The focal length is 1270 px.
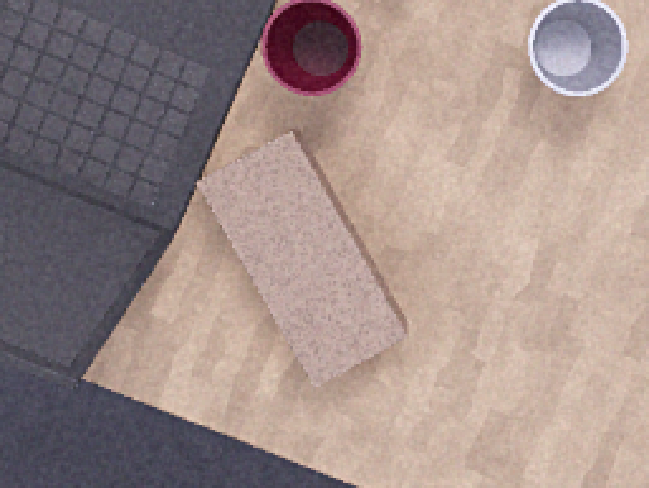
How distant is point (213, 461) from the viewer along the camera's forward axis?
6.081 ft

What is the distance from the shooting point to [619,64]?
0.864 meters

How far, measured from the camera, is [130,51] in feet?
3.133

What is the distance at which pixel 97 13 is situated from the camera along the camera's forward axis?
95.2cm

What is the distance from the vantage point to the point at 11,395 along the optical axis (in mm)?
1856

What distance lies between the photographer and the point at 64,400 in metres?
1.853

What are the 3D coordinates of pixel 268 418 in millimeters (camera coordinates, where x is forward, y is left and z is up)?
(999, 39, -132)

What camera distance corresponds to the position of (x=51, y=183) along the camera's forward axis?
0.968 metres

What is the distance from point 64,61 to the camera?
0.959m

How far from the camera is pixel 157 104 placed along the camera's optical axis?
0.958 metres
